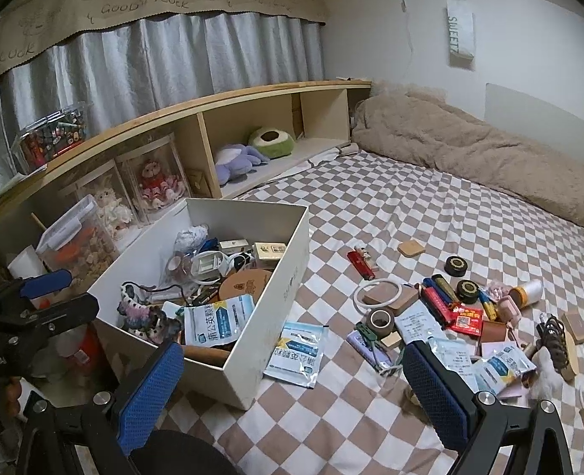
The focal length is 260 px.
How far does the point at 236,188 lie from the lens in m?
0.75

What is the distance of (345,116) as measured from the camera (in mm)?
1038

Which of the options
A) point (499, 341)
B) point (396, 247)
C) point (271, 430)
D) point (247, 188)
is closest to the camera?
point (271, 430)

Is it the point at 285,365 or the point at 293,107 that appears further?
the point at 293,107

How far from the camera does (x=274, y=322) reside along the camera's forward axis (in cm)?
32.1

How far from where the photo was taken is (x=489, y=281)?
1.334ft

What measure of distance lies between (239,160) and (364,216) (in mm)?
410

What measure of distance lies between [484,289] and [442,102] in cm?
90.6

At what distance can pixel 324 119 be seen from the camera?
1115 millimetres

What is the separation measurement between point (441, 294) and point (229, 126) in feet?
2.92

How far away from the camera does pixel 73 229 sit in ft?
1.00

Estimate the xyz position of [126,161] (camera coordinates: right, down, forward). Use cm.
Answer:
(-41.7, -20.6, 54.4)

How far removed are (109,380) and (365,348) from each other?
0.52 meters

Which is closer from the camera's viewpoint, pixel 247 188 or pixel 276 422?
pixel 276 422

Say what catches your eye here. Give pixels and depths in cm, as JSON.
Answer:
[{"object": "matching packet", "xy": [298, 353], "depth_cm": 32.3}, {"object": "main scatter", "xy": [452, 311], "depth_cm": 36.5}]

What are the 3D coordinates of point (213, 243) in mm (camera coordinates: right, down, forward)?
(-159, 10, 508)

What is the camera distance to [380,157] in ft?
3.21

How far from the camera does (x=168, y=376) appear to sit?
0.09 metres
